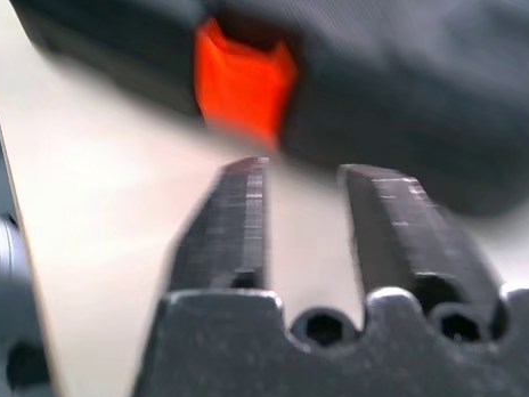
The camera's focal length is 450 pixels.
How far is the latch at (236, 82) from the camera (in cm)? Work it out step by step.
True size ≈ 3.4 cm
Edge pixels: (193, 67), (288, 100)
Size in pixels = √((288 - 193)² + (100 - 67)²) = 101 px
Depth = focal length × true size / size in pixels = 450 × 3.4 / 101 = 15.1 cm
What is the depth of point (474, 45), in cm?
12.9
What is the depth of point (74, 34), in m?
0.167
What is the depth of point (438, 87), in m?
0.122
